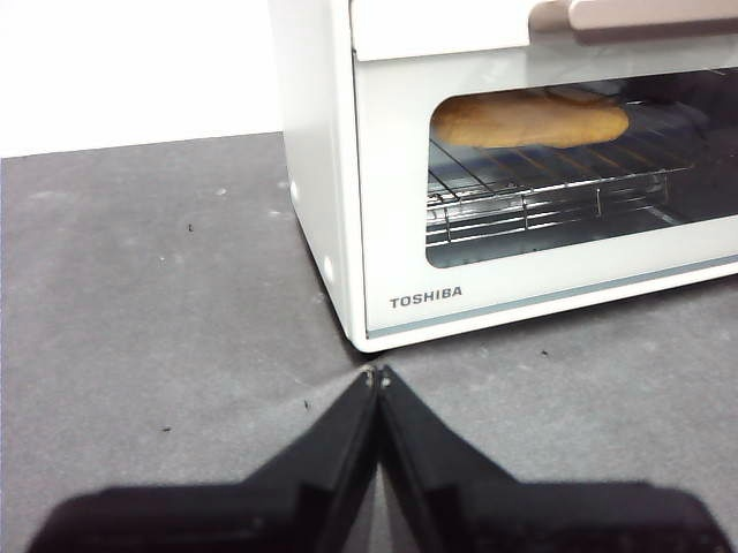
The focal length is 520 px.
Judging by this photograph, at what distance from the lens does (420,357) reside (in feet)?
1.03

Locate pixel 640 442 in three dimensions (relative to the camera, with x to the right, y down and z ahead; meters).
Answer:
(0.128, 0.081, 0.257)

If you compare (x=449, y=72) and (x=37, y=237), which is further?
(x=37, y=237)

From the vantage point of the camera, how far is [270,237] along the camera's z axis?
44.9 centimetres

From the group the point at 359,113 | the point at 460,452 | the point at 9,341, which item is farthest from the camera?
the point at 9,341

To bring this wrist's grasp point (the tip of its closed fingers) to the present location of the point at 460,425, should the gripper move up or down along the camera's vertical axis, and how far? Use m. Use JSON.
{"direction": "down", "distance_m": 0.047}

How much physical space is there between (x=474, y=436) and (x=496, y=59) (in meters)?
0.18

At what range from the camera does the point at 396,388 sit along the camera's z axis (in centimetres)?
11.4

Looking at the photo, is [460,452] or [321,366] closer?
[460,452]

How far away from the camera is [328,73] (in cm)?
21.1

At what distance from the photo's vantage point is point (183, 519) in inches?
2.07

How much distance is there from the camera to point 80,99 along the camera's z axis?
0.64 m

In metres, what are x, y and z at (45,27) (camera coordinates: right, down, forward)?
(-0.376, -0.284, 0.591)

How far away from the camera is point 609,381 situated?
0.962 feet

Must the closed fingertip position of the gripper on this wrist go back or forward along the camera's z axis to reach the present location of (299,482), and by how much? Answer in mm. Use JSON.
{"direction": "back", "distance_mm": 45}

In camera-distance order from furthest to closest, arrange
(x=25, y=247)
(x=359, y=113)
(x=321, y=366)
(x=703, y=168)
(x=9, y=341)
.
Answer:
(x=25, y=247) → (x=703, y=168) → (x=9, y=341) → (x=321, y=366) → (x=359, y=113)

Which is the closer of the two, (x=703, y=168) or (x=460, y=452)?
(x=460, y=452)

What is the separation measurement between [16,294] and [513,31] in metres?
0.38

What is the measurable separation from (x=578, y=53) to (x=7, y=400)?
341mm

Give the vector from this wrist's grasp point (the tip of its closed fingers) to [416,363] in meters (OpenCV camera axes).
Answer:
(0.022, 0.022, 0.186)

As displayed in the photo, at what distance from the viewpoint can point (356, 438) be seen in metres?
0.09

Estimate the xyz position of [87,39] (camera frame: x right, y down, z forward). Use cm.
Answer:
(-33.6, -27.5, 60.8)

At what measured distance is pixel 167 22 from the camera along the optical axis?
0.62 metres

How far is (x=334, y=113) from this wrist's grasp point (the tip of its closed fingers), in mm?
133

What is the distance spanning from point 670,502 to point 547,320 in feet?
0.98

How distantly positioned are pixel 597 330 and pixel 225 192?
0.38 metres

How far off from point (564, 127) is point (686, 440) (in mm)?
206
